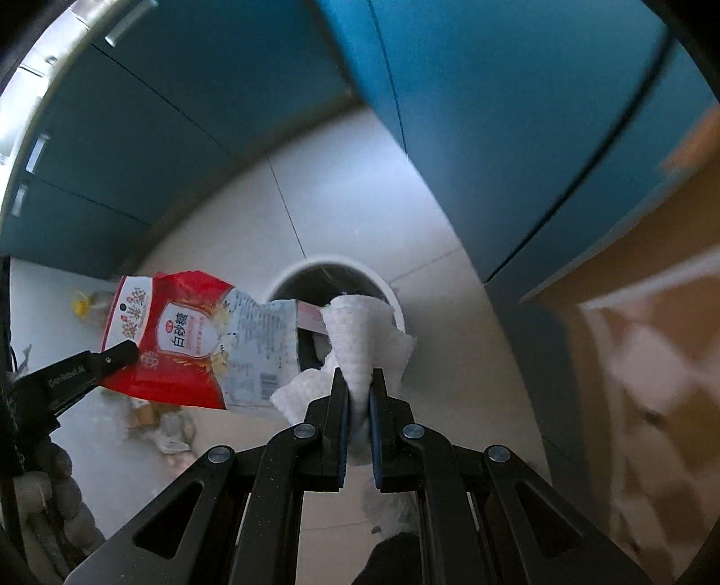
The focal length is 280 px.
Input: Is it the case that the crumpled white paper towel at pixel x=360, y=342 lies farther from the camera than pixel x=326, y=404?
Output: yes
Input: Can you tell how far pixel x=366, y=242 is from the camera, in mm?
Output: 670 mm
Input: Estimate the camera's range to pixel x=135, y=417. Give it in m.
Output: 0.676 m
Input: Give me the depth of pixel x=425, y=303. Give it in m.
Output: 0.619 m
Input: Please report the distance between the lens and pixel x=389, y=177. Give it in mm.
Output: 671 mm
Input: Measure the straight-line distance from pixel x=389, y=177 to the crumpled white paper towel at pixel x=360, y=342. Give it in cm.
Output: 65.1 cm
